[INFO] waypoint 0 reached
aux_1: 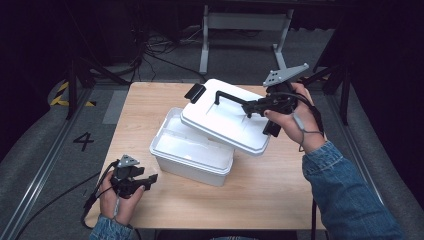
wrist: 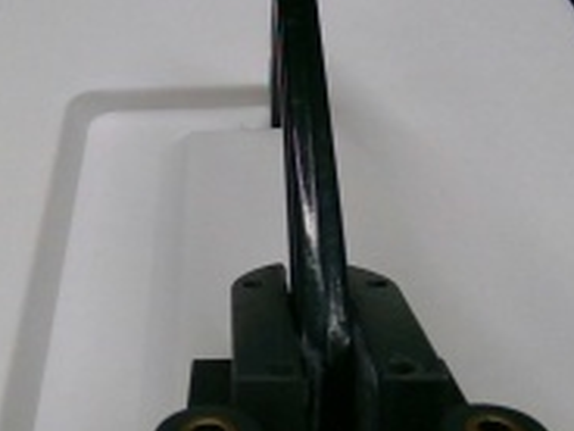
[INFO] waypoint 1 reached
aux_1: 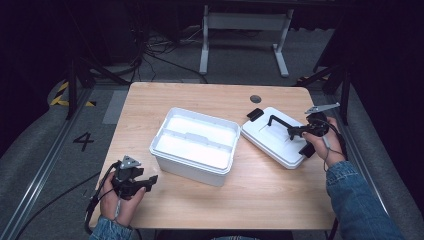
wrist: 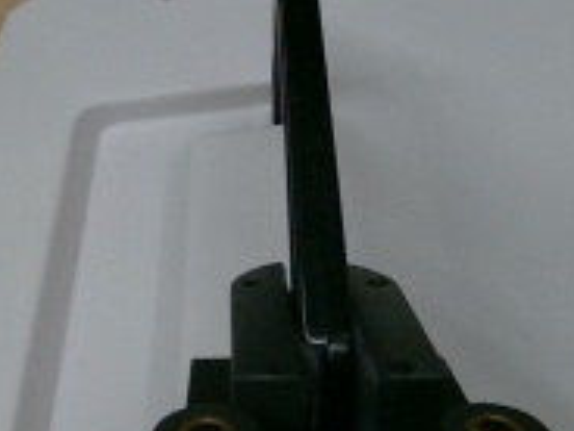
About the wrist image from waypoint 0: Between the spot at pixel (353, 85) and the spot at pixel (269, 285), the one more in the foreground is the spot at pixel (269, 285).
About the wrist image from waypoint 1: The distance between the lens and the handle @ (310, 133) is 0.103 meters.
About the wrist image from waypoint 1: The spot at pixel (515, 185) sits 0.180 meters from the camera.
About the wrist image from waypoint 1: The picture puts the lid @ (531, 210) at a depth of 0.175 meters.
